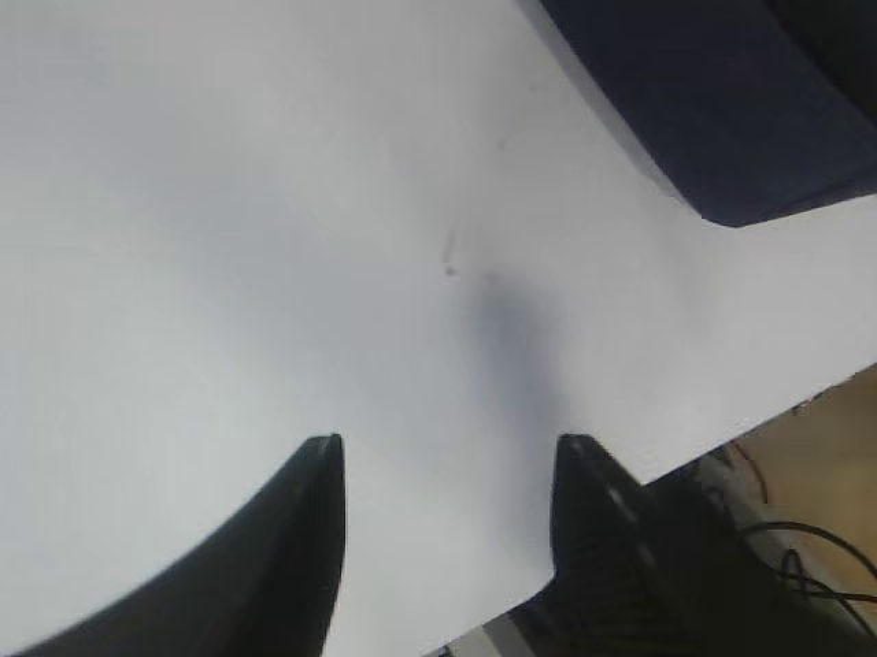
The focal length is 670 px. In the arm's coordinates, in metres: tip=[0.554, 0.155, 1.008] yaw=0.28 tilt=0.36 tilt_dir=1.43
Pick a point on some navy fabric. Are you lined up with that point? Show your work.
Navy fabric: pixel (735, 112)
Going straight down, the gripper lands at: (376, 347)
Error right in the picture ~ 0.150 m
Error up in the picture ~ 0.109 m
Picture right, in the arm's axes = (cos(yaw), sin(yaw)) = (cos(0.28), sin(0.28)) = (0.961, 0.276)
Picture up, in the arm's axes = (-sin(yaw), cos(yaw)) = (-0.276, 0.961)
Move = error right * picture right + error up * picture up = 0.150 * (0.961, 0.276) + 0.109 * (-0.276, 0.961) = (0.114, 0.146) m
New position = tip + move = (0.554, 0.155) + (0.114, 0.146) = (0.668, 0.301) m
Length of the move = sqrt(0.114**2 + 0.146**2) = 0.185 m
Lined up (within 0.02 m)? 0.185 >= 0.02, so no
